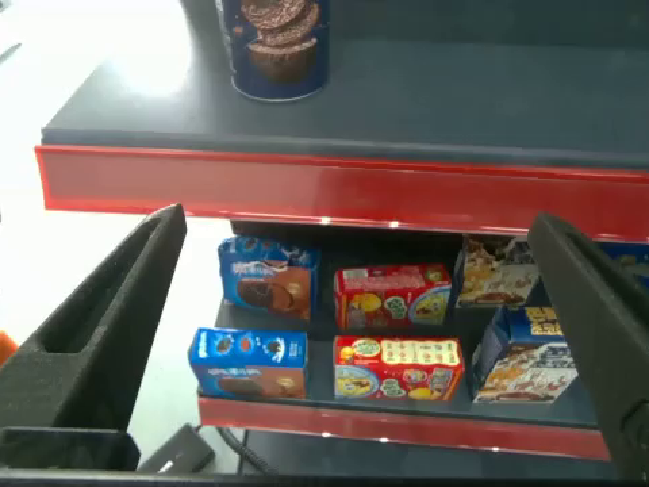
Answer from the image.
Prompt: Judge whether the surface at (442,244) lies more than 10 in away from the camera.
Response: Yes.

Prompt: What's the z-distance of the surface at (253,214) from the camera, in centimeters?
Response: 27 cm.

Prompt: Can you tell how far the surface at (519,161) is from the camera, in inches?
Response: 10 in.

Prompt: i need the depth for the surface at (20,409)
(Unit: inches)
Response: 3 in.

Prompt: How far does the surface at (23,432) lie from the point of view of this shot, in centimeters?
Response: 6 cm.

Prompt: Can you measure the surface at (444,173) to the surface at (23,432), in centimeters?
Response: 23 cm.

